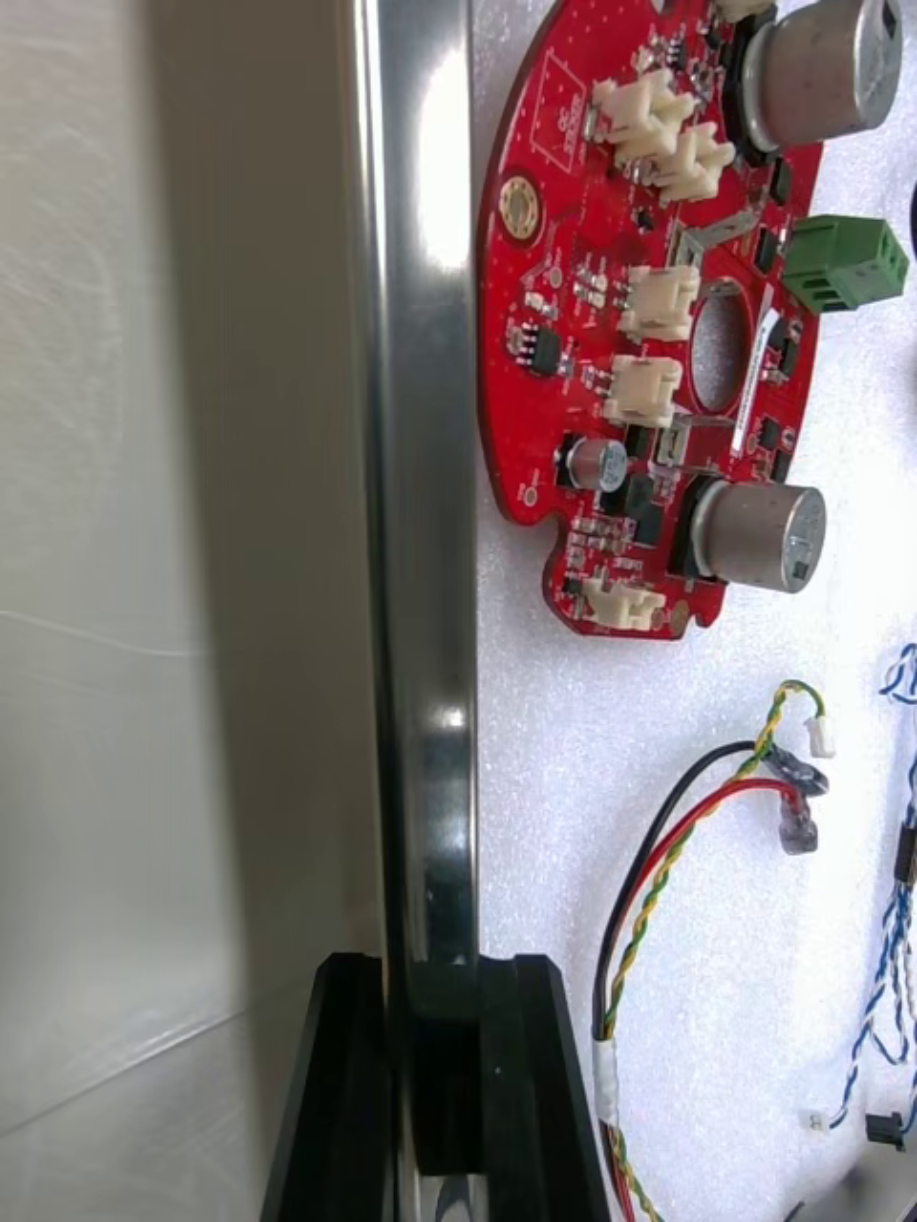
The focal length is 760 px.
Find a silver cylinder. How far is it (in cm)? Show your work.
Pixel: (772, 537)
Endpoints: (692, 525), (822, 543)
Span in pixels = √((822 - 692)² + (543 - 525)²) = 131 px
Real span ≈ 2.2 cm
Distance = focal length · real span / span in pixels = 760 · 2.2 / 131 = 12.8 cm
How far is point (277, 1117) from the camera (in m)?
0.117
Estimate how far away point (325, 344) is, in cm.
9.5
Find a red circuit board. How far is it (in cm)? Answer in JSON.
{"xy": [583, 205], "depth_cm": 10.7}
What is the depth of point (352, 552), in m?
0.104
